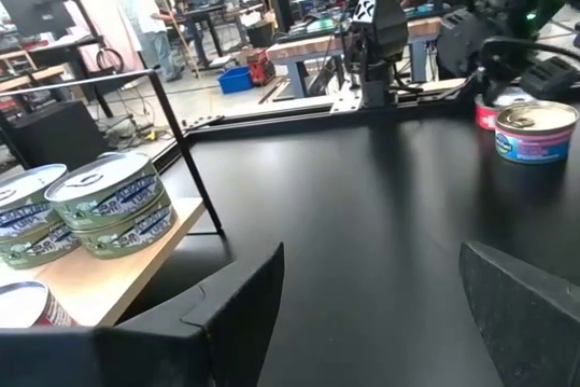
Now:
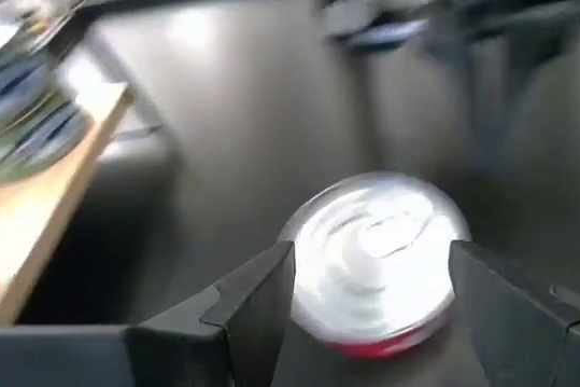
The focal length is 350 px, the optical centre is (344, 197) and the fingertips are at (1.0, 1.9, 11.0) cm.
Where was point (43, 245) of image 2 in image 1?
[120, 307]
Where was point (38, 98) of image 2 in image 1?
[146, 204]
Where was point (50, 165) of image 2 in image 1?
[138, 250]
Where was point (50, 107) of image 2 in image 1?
[151, 210]
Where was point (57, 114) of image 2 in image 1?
[155, 215]
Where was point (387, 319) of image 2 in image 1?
out of view
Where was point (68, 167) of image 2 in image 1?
[150, 253]
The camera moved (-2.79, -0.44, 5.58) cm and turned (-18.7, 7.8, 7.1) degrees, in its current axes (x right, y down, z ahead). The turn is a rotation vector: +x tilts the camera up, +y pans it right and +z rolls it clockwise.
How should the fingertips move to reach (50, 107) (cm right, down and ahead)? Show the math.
Same point in image 1: (151, 210)
Lens distortion: small, but the point shifts too little to triangulate reliably
Depth by eye: about 22.3 cm
Right of the camera: about -19.0 cm
Down from the camera: about -5.9 cm
Offset = (right, down, depth) - fingertips = (-19.0, -5.9, 22.3) - (1.0, 1.9, 11.0) = (-20.0, -7.8, 11.3) cm
If I closed now, would that point be between the fingertips? no
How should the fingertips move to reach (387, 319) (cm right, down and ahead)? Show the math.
Same point in image 1: out of view, so can't triangulate
Depth by eye: about 16.0 cm
Right of the camera = (x - centre x) * depth / focal length = (387 - 344) * 16.0 / 350 = 2.0 cm
Down from the camera = (y - centre y) * depth / focal length = (319 - 197) * 16.0 / 350 = 5.6 cm
Offset = (right, down, depth) - fingertips = (2.0, 5.6, 16.0) - (1.0, 1.9, 11.0) = (1.0, 3.7, 5.0) cm
If I closed now, would that point be between the fingertips? no
